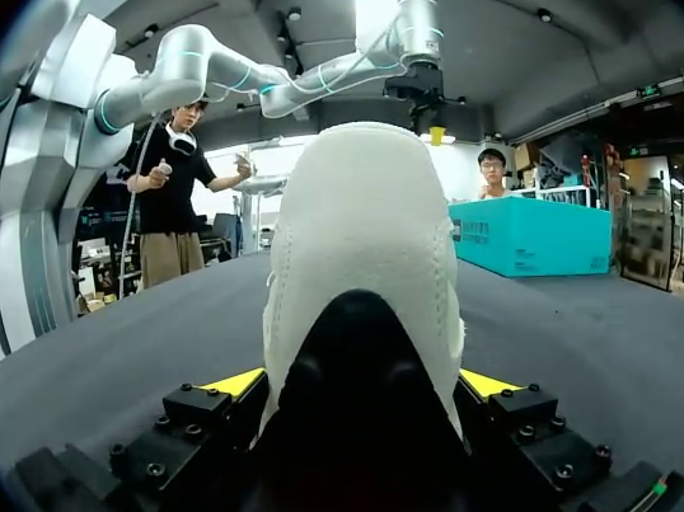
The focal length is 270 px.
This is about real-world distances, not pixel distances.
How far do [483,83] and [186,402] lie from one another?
5130 mm

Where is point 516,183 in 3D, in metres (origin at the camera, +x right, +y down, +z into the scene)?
(3.322, -1.478, 4.228)

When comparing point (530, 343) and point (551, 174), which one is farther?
point (551, 174)

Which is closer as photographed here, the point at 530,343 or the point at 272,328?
the point at 272,328

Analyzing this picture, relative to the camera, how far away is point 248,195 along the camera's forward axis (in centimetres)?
203.6

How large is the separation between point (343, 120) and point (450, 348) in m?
5.305

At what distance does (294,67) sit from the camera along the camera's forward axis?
3099mm

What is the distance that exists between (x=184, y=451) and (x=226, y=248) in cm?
243.4

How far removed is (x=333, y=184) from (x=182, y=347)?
193 millimetres

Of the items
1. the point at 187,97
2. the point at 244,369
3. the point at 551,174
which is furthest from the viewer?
the point at 551,174

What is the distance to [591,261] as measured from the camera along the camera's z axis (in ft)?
1.199

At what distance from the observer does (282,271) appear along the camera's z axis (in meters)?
0.083

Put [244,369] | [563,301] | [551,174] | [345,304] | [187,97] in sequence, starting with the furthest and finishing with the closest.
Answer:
[551,174] > [187,97] > [563,301] > [244,369] > [345,304]

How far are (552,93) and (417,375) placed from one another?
14.710 feet

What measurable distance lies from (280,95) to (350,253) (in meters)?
0.808

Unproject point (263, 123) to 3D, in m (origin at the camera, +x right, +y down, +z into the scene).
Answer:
(-1.601, -2.676, 4.769)

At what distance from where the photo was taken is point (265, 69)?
613 mm

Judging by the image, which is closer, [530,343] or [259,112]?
[530,343]

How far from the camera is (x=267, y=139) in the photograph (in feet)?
15.783

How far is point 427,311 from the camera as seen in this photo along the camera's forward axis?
0.075 metres

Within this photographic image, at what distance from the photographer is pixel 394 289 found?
7.4cm

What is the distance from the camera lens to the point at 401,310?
73mm

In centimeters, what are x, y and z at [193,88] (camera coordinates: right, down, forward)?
(-30.4, -34.4, 40.1)
